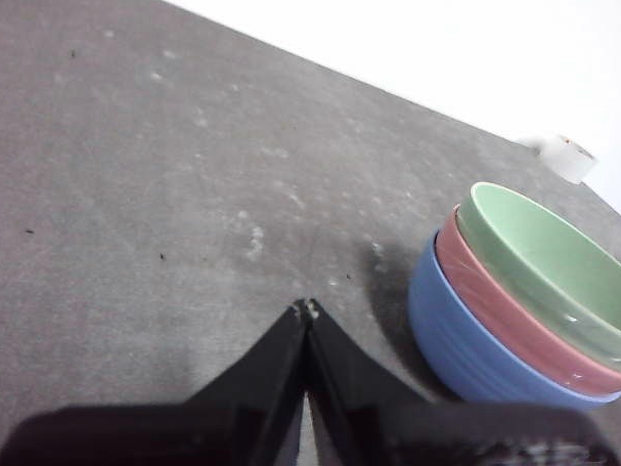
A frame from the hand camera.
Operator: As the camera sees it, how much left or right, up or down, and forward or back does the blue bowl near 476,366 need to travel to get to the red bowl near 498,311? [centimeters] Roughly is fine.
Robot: 1 cm right, 3 cm up, 1 cm back.
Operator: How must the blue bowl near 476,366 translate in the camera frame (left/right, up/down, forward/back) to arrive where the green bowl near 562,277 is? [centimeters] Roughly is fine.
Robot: 10 cm right, 4 cm up, 9 cm forward.
